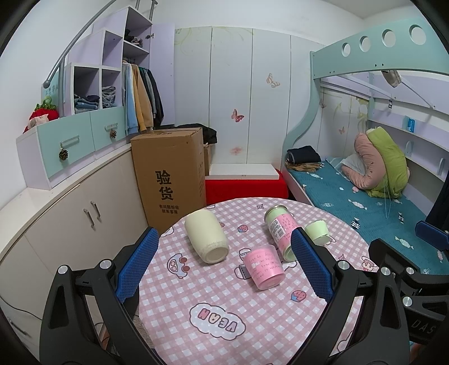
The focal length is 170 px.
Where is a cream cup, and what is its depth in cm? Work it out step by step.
Position in the image: (206, 236)
Endpoints: (191, 244), (222, 228)
Span in pixels = sqrt((222 - 191)^2 + (244 - 228)^2) = 35 px
True span ≈ 7.1 cm
Depth = focal length * true span / span in pixels = 170 * 7.1 / 35 = 34.5 cm
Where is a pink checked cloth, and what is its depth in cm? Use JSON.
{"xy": [224, 309], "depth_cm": 23.7}
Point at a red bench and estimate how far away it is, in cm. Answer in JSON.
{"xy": [244, 188], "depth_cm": 148.1}
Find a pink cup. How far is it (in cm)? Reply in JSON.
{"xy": [263, 265], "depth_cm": 26.8}
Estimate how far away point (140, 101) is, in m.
1.076
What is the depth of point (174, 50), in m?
1.254
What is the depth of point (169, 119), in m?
1.540
